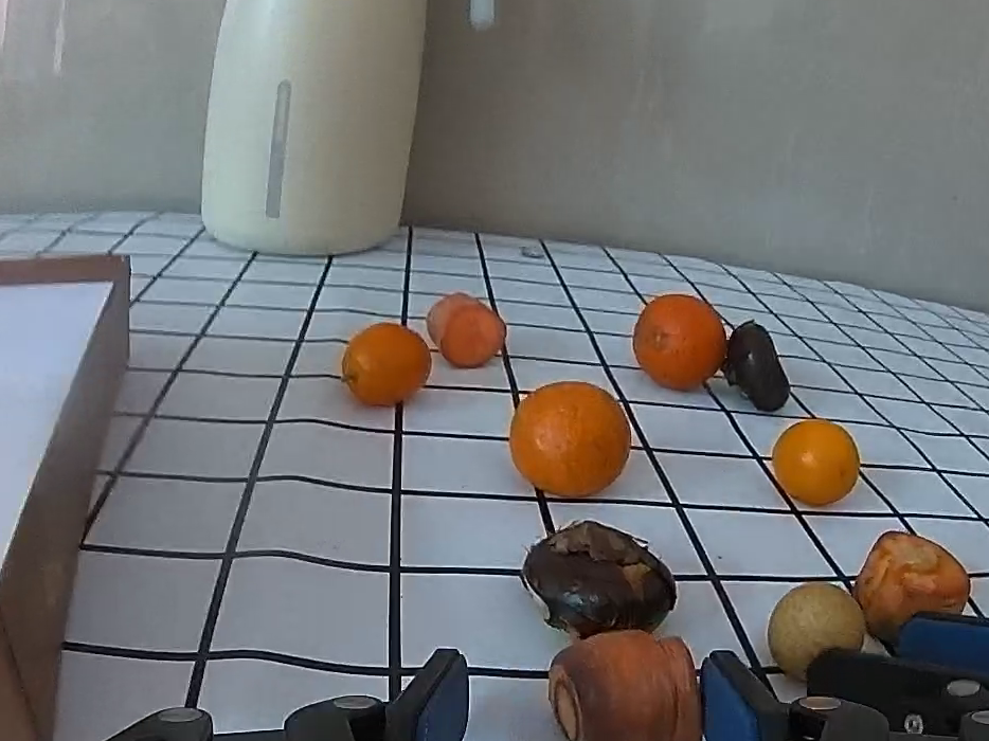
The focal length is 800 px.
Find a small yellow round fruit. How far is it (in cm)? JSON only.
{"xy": [815, 629], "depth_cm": 19.9}
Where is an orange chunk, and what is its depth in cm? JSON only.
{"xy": [627, 696], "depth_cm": 15.7}
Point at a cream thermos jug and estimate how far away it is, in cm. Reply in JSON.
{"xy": [318, 55], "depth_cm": 38.9}
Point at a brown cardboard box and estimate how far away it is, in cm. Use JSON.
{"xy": [58, 489], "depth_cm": 16.7}
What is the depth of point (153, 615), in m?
0.180
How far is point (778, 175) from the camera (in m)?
0.605
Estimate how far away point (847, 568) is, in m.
0.262
